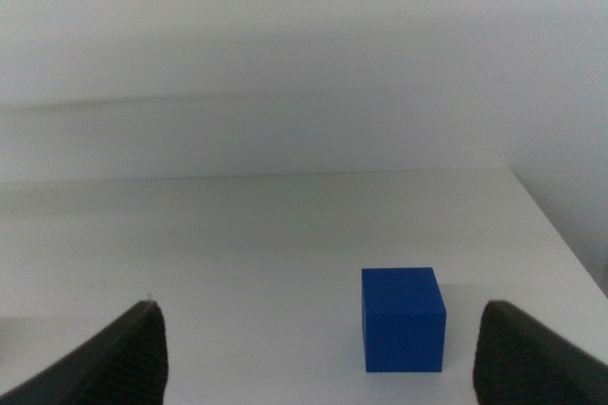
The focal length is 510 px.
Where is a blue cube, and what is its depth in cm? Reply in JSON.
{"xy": [402, 317], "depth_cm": 32.0}
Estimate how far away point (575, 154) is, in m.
0.630
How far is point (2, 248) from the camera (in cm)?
51.1
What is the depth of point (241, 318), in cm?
40.7
